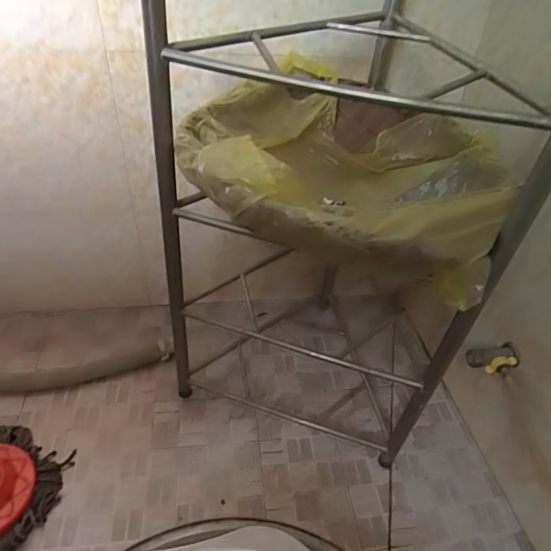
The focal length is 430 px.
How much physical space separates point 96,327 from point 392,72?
84.7 centimetres

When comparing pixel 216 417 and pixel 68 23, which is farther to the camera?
pixel 216 417

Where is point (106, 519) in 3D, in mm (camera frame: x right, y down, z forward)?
(-275, 395, 700)

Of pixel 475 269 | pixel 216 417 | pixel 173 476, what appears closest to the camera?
pixel 475 269

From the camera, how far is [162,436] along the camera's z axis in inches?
32.06

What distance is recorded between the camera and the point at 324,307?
1127 millimetres

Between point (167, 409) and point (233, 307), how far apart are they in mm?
300

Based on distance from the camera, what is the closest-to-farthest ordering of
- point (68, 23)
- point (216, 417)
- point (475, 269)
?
1. point (475, 269)
2. point (68, 23)
3. point (216, 417)

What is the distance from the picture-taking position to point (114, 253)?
953mm

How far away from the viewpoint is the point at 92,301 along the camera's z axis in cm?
101.2

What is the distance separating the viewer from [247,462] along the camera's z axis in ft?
2.59

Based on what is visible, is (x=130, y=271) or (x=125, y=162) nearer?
(x=125, y=162)

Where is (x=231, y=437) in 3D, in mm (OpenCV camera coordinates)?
(-84, 309, 823)

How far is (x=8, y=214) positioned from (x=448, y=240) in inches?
32.28

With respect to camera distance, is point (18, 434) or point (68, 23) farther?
point (18, 434)

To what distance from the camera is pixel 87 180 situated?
827 millimetres

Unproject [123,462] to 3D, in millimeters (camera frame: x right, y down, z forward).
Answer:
(-272, 334, 773)

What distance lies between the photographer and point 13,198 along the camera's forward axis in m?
0.84

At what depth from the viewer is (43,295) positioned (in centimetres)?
97.4

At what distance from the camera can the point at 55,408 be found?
83.6 cm

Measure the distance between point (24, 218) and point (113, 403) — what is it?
16.14 inches

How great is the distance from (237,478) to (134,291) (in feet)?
1.61

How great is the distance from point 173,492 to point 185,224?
507 millimetres
